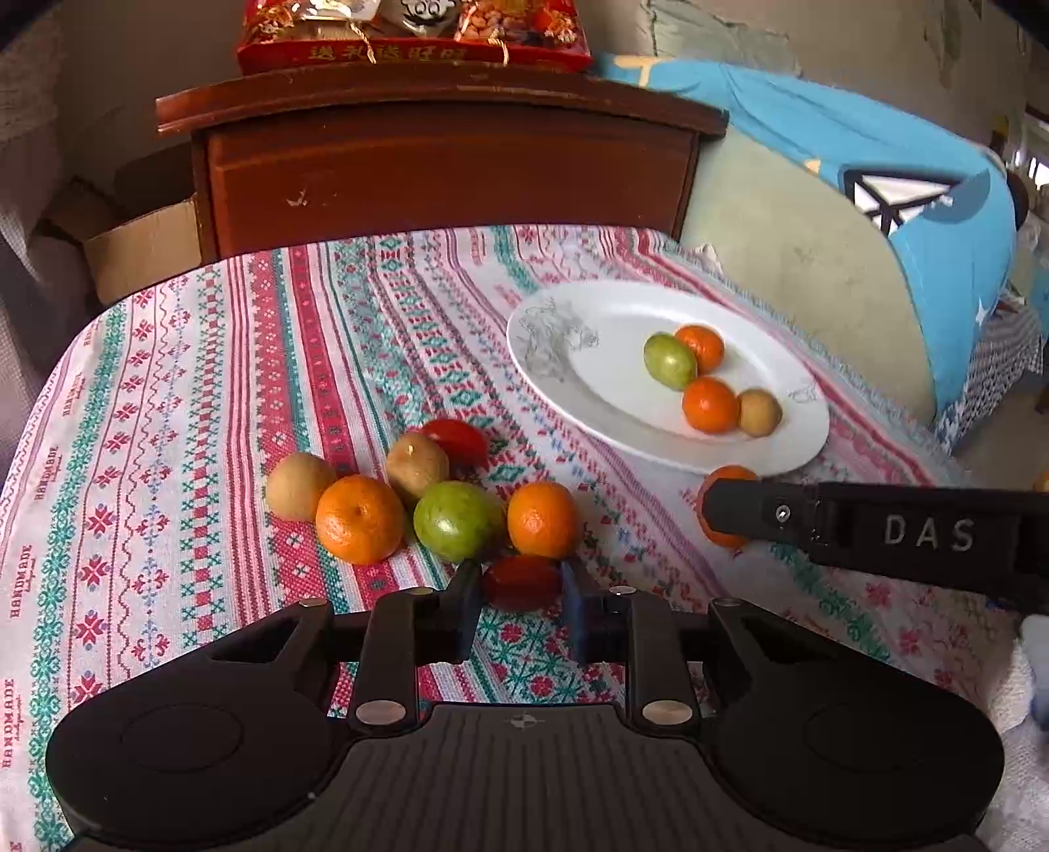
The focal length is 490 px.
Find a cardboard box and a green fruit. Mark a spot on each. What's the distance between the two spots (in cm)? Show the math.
Cardboard box: pixel (155, 246), depth ≈ 32.9 cm
Green fruit: pixel (457, 519), depth ≈ 16.3 cm
Difference across the image ≈ 39.1 cm
Depth difference = 32.9 - 16.3 = 16.6 cm
Distance = √(difference across the image² + depth difference²) = √(39.1² + 16.6²) = 42.5 cm
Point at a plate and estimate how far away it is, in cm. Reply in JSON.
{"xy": [577, 338], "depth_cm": 29.8}
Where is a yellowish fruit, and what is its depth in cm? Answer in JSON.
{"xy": [300, 477], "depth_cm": 17.0}
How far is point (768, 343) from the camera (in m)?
0.318
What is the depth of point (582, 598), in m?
0.110
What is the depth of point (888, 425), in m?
0.279
